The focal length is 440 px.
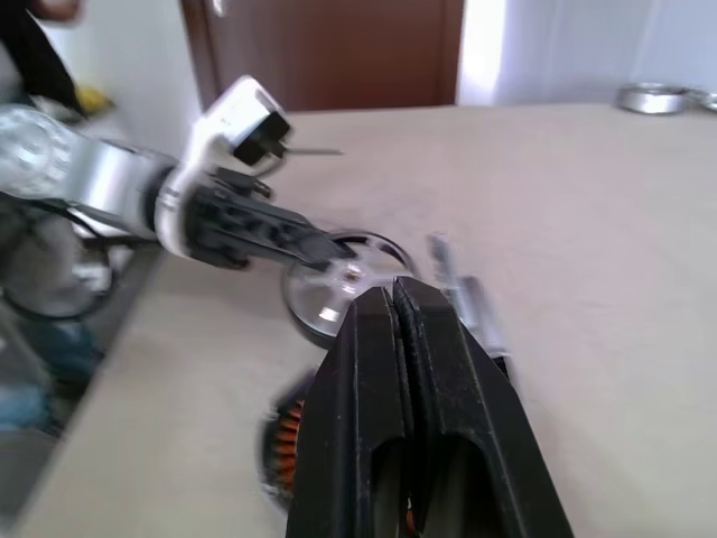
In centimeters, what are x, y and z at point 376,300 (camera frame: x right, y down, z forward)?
(0.4, 0.7, 8.3)

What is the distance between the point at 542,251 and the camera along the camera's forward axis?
327 millimetres

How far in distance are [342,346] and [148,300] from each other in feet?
0.909

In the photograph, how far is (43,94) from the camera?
845 mm

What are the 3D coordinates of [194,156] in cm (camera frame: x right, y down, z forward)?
(-10.0, -6.6, 27.1)

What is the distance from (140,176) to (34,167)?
56 mm

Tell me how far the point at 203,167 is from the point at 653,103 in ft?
2.358

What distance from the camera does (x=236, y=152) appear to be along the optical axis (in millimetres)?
289

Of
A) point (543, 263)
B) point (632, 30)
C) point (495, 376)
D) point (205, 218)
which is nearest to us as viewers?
point (495, 376)

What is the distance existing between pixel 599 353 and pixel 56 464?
27.9cm

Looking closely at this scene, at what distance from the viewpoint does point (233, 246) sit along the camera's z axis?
0.797 feet

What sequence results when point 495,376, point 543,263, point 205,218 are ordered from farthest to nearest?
1. point 543,263
2. point 205,218
3. point 495,376

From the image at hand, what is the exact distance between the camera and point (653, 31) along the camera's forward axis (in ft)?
2.673

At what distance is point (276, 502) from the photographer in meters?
0.174

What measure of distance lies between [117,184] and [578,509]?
0.278 m

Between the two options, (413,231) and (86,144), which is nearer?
(86,144)

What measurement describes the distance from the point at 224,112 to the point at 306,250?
0.365 feet

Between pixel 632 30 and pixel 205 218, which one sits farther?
pixel 632 30

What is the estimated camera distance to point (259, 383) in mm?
238

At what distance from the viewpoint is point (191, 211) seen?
244 millimetres

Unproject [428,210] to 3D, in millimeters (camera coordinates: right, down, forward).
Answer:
(64, -49, 399)

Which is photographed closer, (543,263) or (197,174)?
(197,174)

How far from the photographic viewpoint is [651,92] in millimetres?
700
